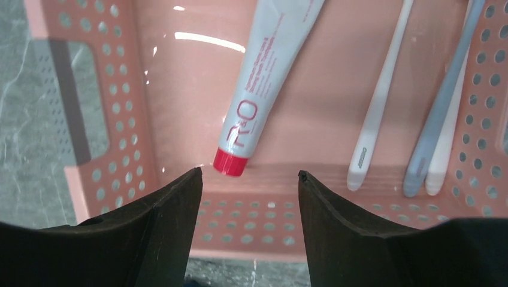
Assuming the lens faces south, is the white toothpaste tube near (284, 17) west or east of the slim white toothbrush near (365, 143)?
east
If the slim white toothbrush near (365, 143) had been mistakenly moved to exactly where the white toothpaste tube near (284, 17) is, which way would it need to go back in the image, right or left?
right
